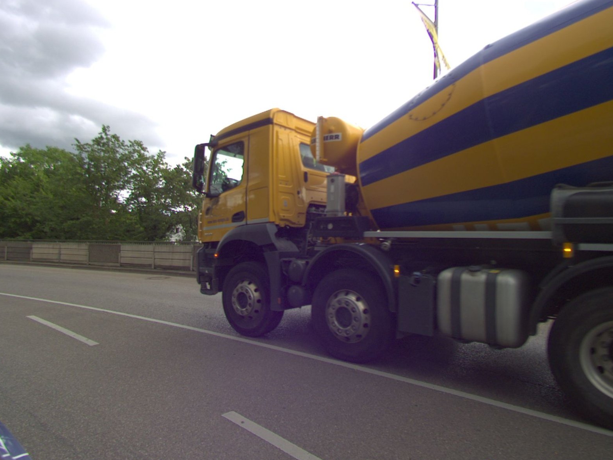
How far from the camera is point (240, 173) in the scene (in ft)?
17.7

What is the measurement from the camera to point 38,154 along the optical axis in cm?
4278

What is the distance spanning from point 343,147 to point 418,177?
42.1 inches

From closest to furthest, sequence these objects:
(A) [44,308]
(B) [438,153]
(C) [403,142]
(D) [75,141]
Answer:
(C) [403,142], (B) [438,153], (A) [44,308], (D) [75,141]

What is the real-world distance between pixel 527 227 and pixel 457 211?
1.57 m

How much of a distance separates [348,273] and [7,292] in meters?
9.89

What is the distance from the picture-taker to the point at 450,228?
3894 millimetres

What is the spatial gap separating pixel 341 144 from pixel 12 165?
42.6 m

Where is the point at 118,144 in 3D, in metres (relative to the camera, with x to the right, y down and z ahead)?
(-13.25, -5.84, 27.15)

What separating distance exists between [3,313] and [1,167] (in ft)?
127

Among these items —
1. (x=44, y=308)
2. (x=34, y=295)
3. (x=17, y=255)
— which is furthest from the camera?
(x=17, y=255)

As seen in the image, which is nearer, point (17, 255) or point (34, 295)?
point (34, 295)

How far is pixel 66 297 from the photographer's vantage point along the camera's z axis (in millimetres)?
9086

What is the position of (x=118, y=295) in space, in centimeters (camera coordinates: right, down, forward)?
(-461, 155, 946)

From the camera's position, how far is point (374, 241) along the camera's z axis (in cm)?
551

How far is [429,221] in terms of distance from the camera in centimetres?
395

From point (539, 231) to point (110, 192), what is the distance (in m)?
27.9

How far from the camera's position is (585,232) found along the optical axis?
3.21 meters

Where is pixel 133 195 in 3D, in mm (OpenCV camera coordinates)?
(-11138, -2176, 24909)

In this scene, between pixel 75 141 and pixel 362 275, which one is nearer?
pixel 362 275

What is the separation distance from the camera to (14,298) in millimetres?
9015

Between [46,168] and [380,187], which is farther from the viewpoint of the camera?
[46,168]

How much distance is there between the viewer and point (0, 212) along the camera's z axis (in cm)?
2791
